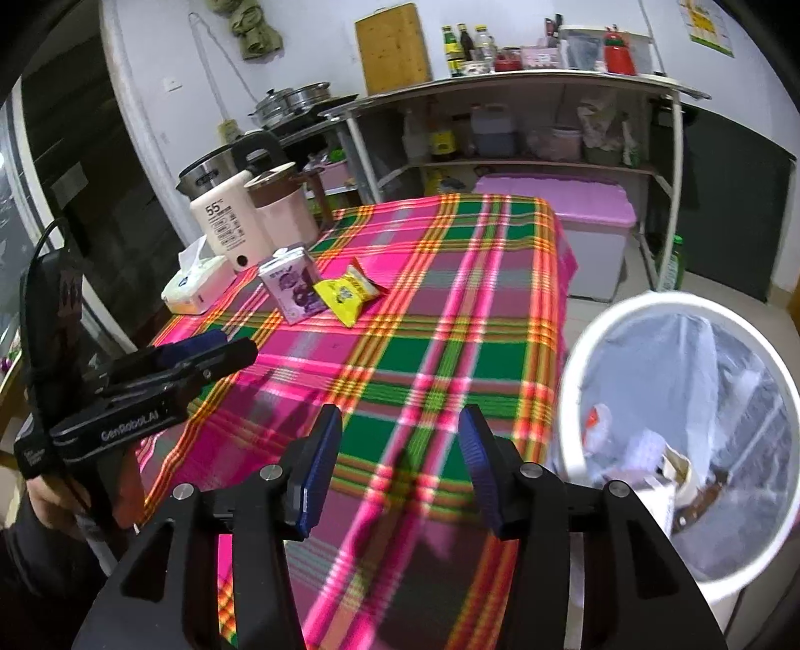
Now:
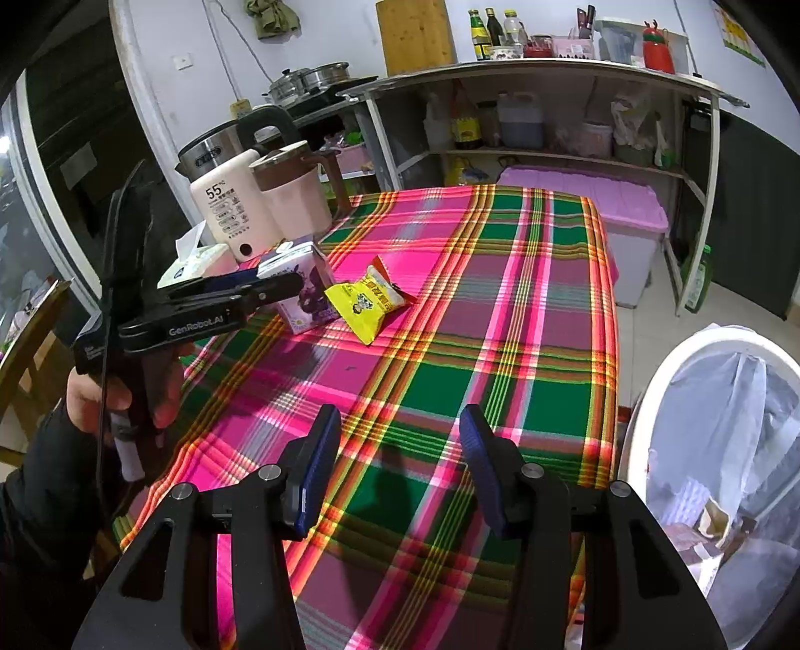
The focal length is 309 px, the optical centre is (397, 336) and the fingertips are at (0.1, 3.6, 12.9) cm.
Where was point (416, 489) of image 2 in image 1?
[388, 428]
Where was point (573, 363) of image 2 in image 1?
[514, 327]
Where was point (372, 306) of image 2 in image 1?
[352, 296]
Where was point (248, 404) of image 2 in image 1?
[250, 381]
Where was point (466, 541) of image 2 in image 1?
[428, 464]
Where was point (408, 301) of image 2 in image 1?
[381, 292]
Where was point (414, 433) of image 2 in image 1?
[386, 387]
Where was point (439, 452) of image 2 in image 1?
[406, 399]
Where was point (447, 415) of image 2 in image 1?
[412, 372]
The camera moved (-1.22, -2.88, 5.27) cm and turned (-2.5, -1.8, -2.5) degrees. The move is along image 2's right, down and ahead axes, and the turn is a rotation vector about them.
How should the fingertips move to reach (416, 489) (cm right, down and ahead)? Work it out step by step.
Same point in image 1: (388, 428)
Lens distortion: too large to triangulate
Depth ≈ 14.7 cm
Right of the camera ≈ 1.0 cm
Down from the camera ≈ 8.0 cm
Offset = (right, down, depth) - fingertips = (1.0, 8.0, 14.7) - (0.1, 3.6, 12.9) = (0.9, 4.4, 1.8) cm
Is that point where the fingertips would close? no
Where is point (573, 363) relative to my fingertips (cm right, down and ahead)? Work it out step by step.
Same point in image 1: (514, 327)
Lens distortion: too large to triangulate
Depth ≈ 17.0 cm
Right of the camera ≈ 11.0 cm
Down from the camera ≈ 1.7 cm
Offset = (right, down, depth) - fingertips = (11.0, 1.7, 17.0) - (0.1, 3.6, 12.9) = (10.9, -1.9, 4.1) cm
Is that point where the fingertips would close? no
